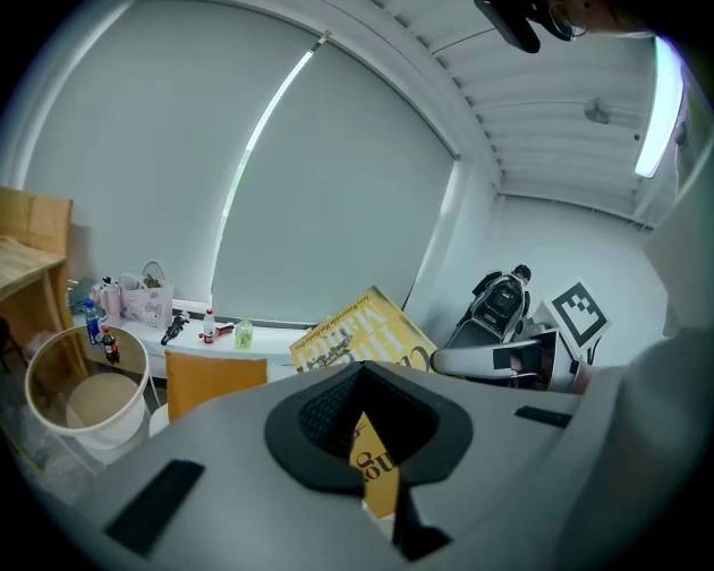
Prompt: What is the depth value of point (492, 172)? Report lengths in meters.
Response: Point (492, 172) appears at a camera distance of 1.62 m.

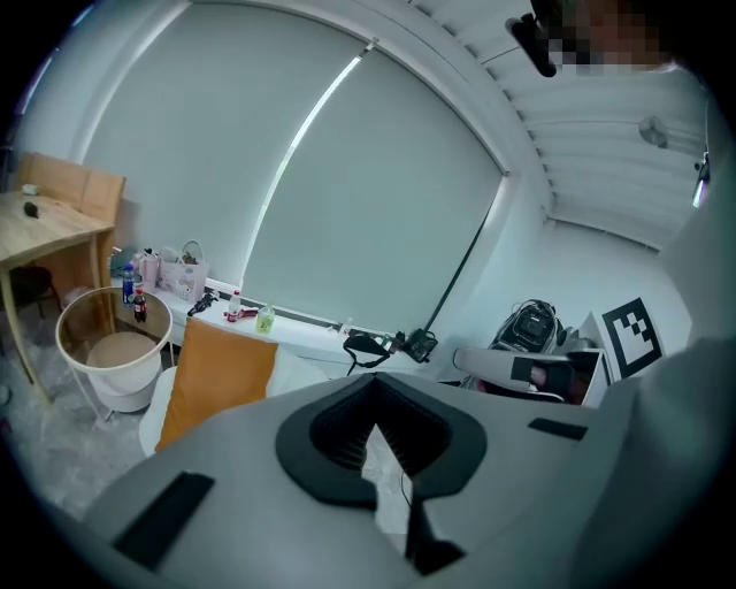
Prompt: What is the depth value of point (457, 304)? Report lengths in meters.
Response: Point (457, 304) appears at a camera distance of 1.63 m.

